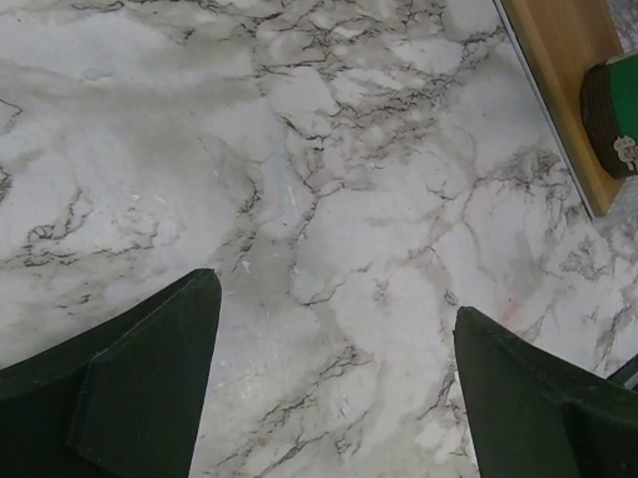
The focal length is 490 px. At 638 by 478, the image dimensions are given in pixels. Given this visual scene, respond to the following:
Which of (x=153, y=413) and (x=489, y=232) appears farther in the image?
(x=489, y=232)

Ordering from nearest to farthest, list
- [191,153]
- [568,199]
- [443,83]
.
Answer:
[191,153] < [443,83] < [568,199]

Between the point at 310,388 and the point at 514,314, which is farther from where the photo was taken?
the point at 514,314

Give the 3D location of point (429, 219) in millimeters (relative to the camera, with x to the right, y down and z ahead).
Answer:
(72, -13, 318)

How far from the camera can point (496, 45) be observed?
0.393m

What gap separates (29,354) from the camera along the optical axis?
184mm

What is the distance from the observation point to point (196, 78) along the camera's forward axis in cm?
23.8

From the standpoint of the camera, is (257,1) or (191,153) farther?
(257,1)

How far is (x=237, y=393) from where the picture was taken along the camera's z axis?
22.7cm

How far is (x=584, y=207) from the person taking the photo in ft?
1.460

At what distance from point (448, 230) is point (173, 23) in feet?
0.666

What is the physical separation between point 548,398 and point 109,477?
0.075 meters

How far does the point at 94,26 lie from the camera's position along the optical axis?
21.5 centimetres

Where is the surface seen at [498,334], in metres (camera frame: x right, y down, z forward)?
(0.042, 0.023, 0.112)

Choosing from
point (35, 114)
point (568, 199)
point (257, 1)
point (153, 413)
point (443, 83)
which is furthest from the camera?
point (568, 199)

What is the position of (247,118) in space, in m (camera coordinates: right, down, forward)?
(-0.035, -0.060, 0.251)

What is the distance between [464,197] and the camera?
34.3cm

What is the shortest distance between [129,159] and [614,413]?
20.2 cm

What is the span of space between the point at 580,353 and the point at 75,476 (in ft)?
1.418

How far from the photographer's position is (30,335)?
18.5 centimetres

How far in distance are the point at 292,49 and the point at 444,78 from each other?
127 millimetres

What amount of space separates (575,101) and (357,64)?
0.818 ft

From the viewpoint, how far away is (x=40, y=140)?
19.7 centimetres
